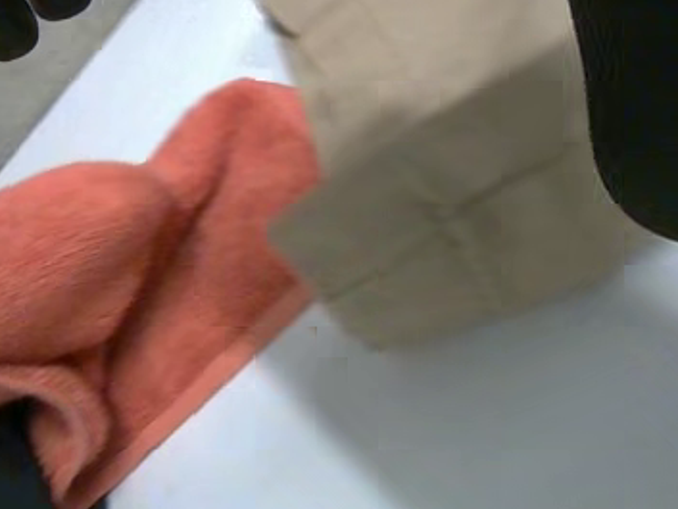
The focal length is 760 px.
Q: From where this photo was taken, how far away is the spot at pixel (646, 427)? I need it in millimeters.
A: 168 millimeters.
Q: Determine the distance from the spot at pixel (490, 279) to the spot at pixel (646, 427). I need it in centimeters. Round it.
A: 5 centimeters.
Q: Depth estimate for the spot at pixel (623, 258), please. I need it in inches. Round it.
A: 7 inches.
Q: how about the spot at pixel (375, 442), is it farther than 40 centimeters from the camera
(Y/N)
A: N.
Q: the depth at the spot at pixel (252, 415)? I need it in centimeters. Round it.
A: 23 centimeters.
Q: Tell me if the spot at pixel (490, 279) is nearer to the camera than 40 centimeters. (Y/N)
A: Y.
